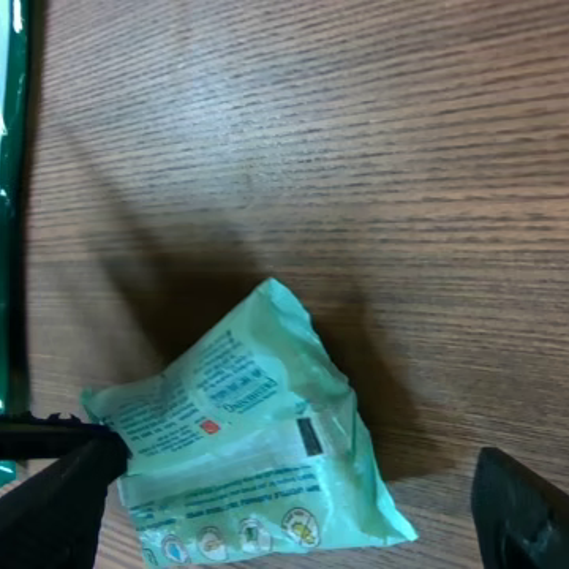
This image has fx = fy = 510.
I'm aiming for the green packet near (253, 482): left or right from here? The green packet near (253, 482)? left.
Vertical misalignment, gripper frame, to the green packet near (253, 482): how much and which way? It's 4.7 cm down.
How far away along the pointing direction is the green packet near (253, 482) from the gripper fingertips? 4.3 cm from the fingertips.
